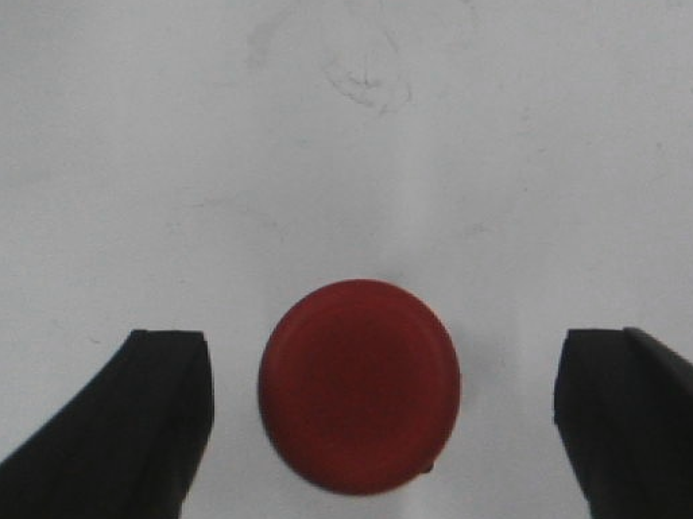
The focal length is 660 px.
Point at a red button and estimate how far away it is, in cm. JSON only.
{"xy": [362, 386], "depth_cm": 14.9}
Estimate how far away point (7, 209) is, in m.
0.21
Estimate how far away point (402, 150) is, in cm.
21.5
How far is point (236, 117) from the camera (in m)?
0.22
